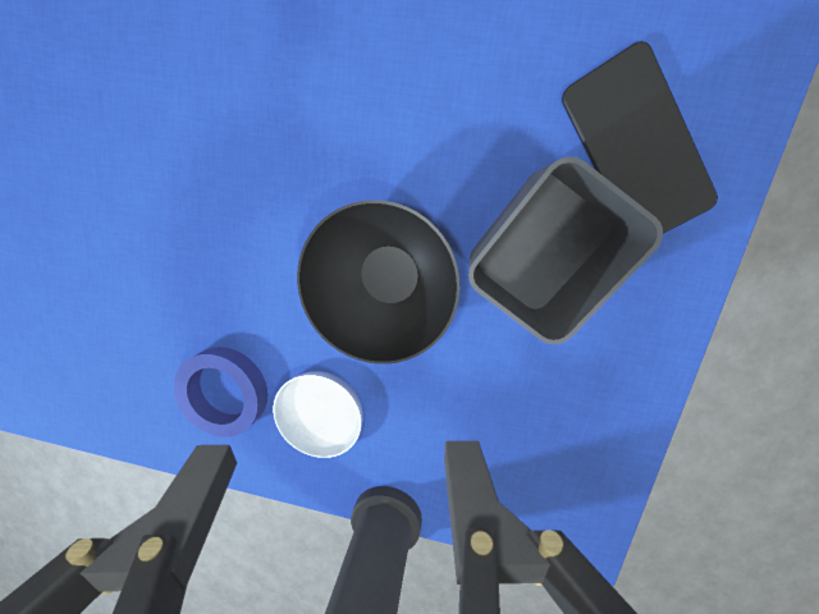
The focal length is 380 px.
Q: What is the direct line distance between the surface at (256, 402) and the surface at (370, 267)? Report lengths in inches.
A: 8
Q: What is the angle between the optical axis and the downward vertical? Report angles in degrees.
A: 18
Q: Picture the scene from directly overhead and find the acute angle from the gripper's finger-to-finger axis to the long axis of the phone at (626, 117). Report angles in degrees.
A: 59
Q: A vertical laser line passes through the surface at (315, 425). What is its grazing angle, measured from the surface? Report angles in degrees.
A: 90
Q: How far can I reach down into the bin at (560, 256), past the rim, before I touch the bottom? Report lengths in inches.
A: 4
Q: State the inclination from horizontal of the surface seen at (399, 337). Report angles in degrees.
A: 52
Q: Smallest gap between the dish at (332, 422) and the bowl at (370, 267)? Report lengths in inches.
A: 3
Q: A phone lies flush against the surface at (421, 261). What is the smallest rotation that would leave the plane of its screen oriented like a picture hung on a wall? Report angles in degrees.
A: 54
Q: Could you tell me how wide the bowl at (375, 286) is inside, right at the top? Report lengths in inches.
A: 6
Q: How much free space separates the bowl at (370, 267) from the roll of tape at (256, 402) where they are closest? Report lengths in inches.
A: 5
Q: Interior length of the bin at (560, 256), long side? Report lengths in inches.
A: 4
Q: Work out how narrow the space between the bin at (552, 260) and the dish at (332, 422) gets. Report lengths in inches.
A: 8
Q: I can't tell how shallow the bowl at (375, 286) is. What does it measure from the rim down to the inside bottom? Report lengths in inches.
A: 2
